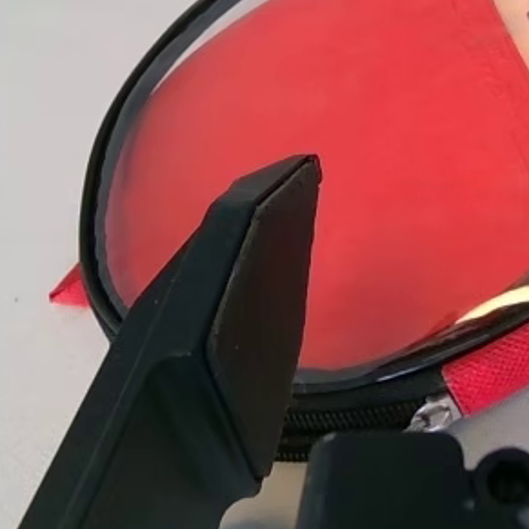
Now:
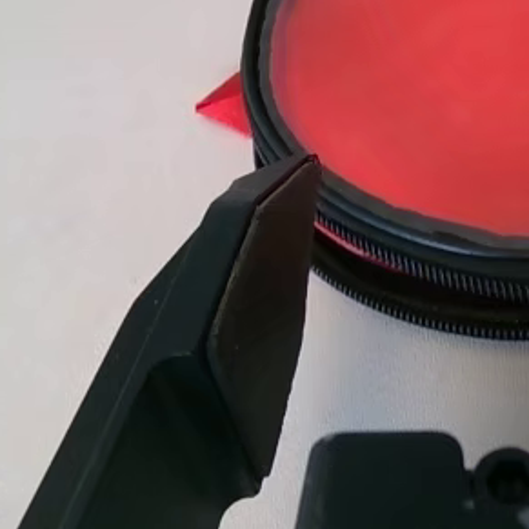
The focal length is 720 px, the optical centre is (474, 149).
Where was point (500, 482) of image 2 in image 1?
on the gripper
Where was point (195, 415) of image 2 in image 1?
on the gripper
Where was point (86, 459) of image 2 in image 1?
on the gripper
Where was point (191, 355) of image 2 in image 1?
on the gripper
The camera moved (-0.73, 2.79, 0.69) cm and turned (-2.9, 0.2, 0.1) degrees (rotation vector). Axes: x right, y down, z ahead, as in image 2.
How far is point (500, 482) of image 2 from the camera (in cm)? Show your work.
Match in image 1: it moves with the camera, so can't triangulate
Estimated depth ≈ 6.0 cm
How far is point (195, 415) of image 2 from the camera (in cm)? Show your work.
Match in image 1: it moves with the camera, so can't triangulate
Estimated depth ≈ 7.8 cm
